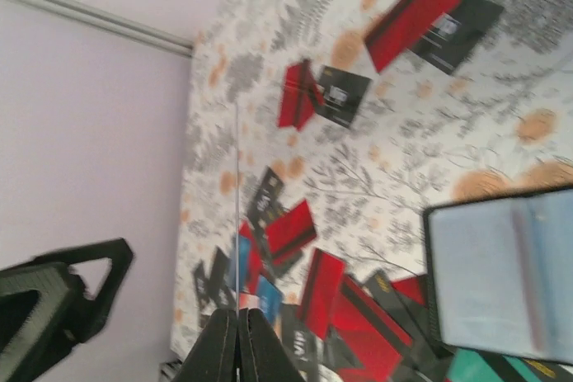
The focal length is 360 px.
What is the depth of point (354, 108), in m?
0.325
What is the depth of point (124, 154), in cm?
76.4
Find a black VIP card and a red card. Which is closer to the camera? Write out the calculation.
Black VIP card: at (344, 86), depth ≈ 33.7 cm
Red card: at (291, 233), depth ≈ 38.3 cm
Compare the depths: 33.7 < 38.3
Answer: black VIP card
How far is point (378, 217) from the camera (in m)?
0.296
